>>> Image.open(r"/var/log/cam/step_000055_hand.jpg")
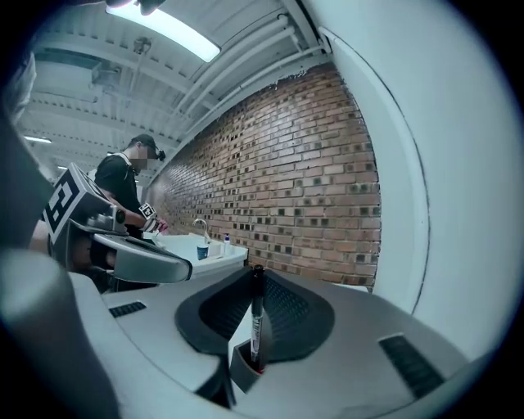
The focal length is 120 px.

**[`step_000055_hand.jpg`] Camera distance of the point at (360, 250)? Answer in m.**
0.520 m

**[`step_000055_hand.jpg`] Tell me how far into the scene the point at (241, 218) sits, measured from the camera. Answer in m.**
0.982 m

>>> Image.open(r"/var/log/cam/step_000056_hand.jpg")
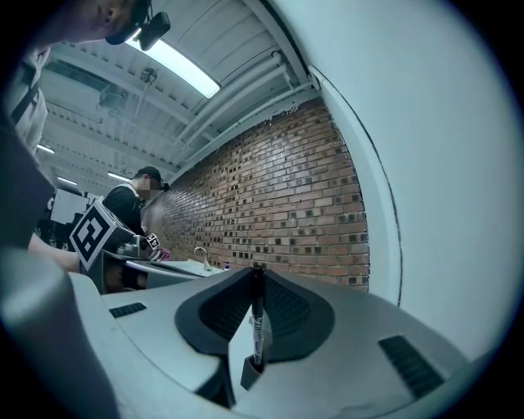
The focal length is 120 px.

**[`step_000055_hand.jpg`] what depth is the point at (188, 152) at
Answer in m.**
1.849 m

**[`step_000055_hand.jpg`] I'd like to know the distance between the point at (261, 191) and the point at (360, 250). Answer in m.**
0.722 m

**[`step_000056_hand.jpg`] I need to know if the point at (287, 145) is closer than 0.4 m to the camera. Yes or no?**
no

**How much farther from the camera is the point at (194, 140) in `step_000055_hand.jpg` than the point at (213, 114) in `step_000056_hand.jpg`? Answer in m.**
0.525 m

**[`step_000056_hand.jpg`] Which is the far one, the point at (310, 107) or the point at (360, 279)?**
the point at (310, 107)

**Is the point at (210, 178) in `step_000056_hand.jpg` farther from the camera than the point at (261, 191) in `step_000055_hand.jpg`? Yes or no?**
yes

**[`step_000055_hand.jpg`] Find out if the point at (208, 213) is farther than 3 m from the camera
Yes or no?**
no

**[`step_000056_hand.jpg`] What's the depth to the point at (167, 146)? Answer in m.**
2.000 m

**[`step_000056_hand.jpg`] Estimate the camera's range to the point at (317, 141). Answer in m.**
0.861 m

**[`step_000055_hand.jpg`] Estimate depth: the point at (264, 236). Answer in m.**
0.849 m

